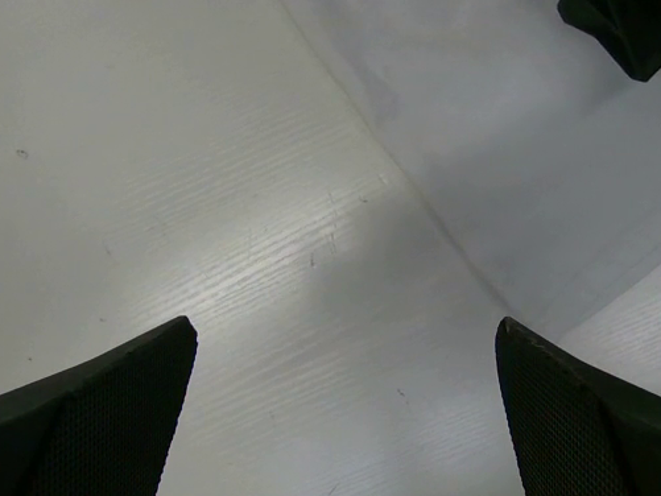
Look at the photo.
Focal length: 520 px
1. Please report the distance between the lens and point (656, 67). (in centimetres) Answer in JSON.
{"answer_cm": 22.4}
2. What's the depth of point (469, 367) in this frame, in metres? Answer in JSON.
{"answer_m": 0.325}
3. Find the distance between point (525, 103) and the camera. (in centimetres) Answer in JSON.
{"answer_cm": 31.5}
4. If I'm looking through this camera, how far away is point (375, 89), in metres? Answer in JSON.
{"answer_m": 0.322}
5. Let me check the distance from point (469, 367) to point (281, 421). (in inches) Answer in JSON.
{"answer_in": 5.0}
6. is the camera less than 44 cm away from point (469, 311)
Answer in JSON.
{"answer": true}
